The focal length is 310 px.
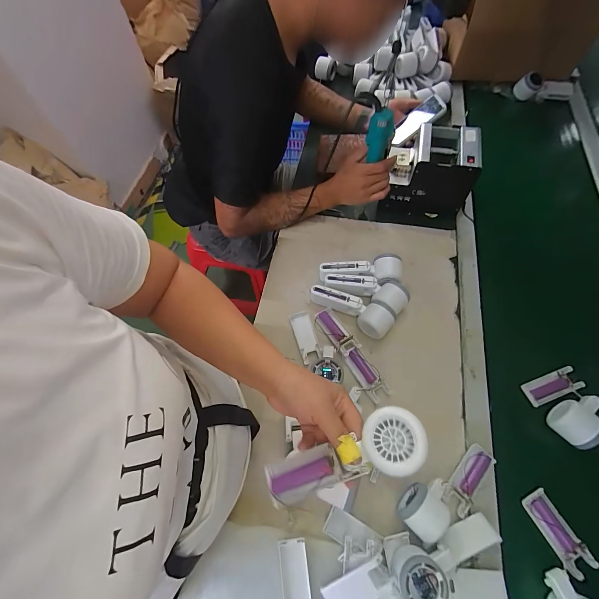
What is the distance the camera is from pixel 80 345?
189 millimetres

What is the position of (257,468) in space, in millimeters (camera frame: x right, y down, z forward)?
(-66, 269, 492)

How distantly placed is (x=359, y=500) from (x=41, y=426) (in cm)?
46.1

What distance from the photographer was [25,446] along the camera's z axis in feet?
0.509

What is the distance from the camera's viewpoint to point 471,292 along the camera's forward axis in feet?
2.114

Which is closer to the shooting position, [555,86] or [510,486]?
[510,486]

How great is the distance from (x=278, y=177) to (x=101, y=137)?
134.9 cm

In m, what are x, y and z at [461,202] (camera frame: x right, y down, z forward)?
(0.359, -0.215, 0.682)

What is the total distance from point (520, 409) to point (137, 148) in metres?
2.115

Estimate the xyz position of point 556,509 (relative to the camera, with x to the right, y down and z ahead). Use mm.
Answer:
(384, 313, 464)

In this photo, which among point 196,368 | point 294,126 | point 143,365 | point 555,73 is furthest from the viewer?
point 294,126

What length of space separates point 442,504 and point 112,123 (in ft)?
7.184

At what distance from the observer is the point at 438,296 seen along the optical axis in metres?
0.619

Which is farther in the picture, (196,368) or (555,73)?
(555,73)

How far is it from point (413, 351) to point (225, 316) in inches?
15.57

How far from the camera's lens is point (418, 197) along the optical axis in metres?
0.694

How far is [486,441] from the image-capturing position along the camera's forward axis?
51.4 cm

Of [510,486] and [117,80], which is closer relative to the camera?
[510,486]

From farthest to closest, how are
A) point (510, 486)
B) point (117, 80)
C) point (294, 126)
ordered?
point (117, 80) → point (294, 126) → point (510, 486)

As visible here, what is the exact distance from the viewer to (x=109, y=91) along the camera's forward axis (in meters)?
1.618

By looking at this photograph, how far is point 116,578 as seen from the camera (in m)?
0.178

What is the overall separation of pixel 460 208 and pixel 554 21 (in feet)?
1.822

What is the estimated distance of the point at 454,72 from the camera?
90.2cm
